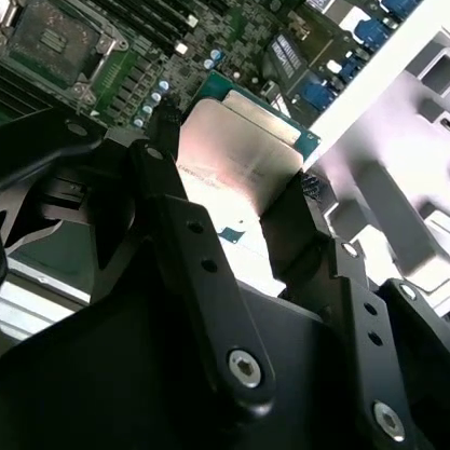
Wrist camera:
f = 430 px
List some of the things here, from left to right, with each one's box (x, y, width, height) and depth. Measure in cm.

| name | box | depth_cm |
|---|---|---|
| blue connector | [300, 82, 37, 29] | 23.6 |
| blue connector | [338, 55, 27, 28] | 23.4 |
| blue connector | [354, 18, 38, 33] | 21.9 |

